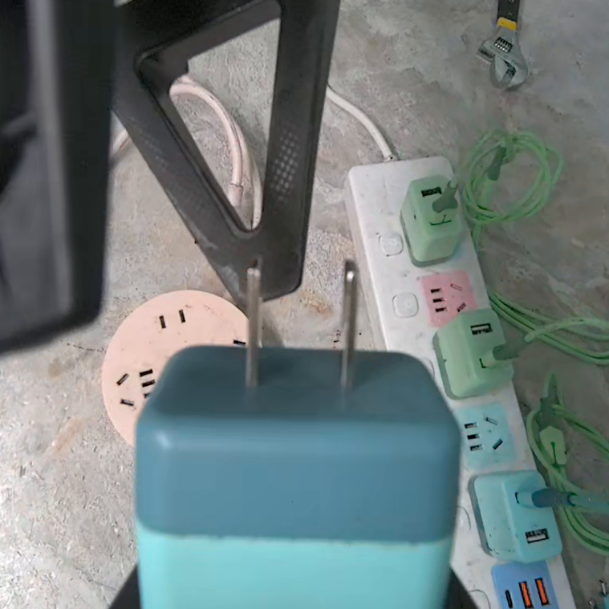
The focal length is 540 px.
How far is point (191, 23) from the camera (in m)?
0.12
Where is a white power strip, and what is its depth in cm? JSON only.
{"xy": [414, 295], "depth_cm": 36.5}
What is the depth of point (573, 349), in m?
0.39
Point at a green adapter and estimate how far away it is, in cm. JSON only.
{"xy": [430, 209], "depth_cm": 33.3}
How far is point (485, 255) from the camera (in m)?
0.41
